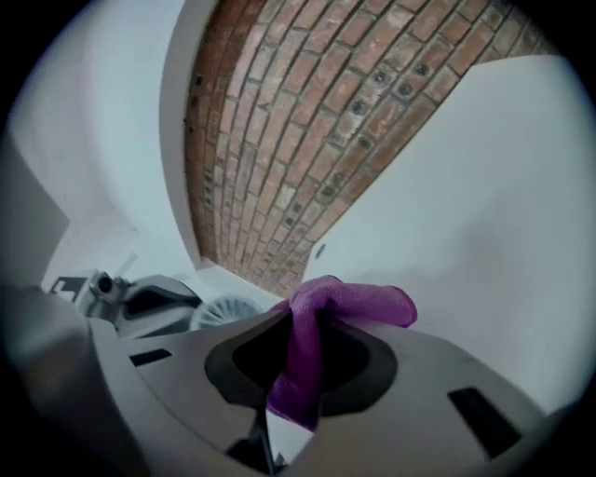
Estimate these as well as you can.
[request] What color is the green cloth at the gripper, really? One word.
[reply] Purple
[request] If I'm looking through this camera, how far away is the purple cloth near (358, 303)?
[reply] around 10 centimeters
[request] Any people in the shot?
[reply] No, nobody visible.
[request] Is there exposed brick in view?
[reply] Yes, a brick section.
